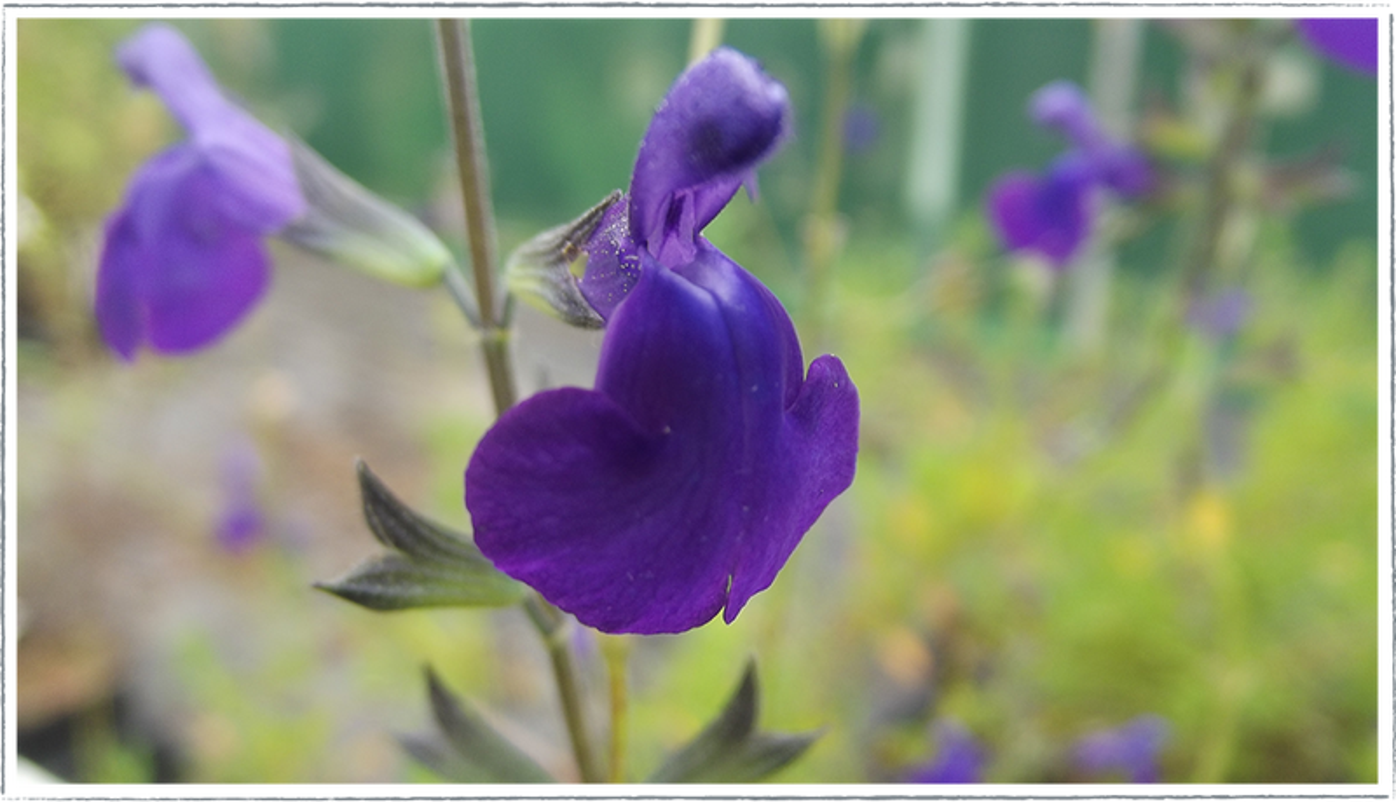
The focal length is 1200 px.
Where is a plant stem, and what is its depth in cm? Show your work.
Location: (499, 333)
Opposite edges: (442, 14), (583, 783)
Size in pixels = sqrt((583 - 442)^2 + (783 - 14)^2) = 782 px
Real size ≈ 4.0 cm
Distance = focal length * real size / size in pixels = 1200 * 4.0 / 782 = 6.1 cm
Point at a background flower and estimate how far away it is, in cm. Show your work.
Location: (191, 213)
Opposite edges: (173, 353), (187, 42)
Size in pixels = sqrt((187 - 173)^2 + (353 - 42)^2) = 311 px
Real size ≈ 1.9 cm
Distance = focal length * real size / size in pixels = 1200 * 1.9 / 311 = 7.3 cm
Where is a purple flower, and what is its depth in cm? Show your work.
Location: (670, 400)
Opposite edges: (623, 630), (739, 54)
Size in pixels = sqrt((739 - 623)^2 + (630 - 54)^2) = 588 px
Real size ≈ 2.4 cm
Distance = focal length * real size / size in pixels = 1200 * 2.4 / 588 = 4.9 cm
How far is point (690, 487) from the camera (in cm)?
4.9
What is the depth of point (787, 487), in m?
0.049
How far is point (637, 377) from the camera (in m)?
0.049
